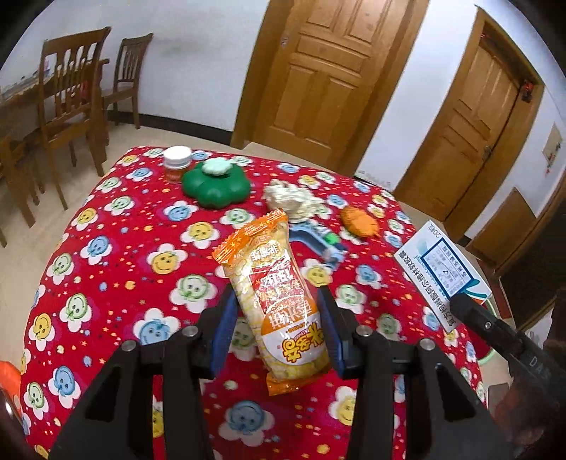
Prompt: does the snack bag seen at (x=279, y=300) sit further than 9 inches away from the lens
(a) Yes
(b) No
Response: b

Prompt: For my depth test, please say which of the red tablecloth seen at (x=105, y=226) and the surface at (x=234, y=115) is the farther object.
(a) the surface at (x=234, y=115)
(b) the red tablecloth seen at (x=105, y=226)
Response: a

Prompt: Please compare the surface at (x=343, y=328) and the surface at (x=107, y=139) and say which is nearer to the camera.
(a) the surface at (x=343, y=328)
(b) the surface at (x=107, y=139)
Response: a

